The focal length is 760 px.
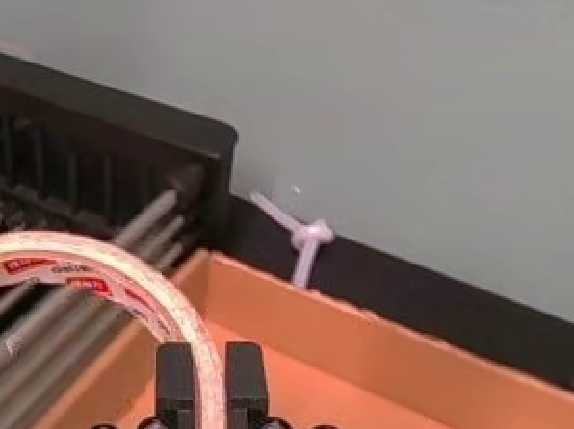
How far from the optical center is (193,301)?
359 mm

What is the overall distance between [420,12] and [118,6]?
190mm

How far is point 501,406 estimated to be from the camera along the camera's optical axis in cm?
33.1

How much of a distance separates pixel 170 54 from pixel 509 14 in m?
0.20

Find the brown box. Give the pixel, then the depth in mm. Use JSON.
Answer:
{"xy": [486, 428], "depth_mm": 338}

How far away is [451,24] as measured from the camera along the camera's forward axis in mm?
374

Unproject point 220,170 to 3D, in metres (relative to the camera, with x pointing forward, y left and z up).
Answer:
(0.344, 0.031, 0.020)

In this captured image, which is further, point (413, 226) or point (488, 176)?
point (413, 226)

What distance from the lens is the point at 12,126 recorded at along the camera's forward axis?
393mm

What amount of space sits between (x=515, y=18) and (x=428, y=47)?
43 millimetres

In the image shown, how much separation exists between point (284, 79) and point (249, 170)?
6.7cm

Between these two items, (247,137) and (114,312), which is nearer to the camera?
(114,312)

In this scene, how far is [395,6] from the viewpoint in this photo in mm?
381

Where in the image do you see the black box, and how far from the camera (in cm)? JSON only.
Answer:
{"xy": [60, 124], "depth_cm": 37.1}

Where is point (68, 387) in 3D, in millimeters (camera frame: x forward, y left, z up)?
(284, 82, -65)

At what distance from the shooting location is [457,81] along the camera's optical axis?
387mm

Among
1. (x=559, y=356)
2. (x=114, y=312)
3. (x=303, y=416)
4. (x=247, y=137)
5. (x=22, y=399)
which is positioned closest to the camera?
(x=22, y=399)

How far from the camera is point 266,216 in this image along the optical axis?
0.46m

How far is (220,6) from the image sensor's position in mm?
424
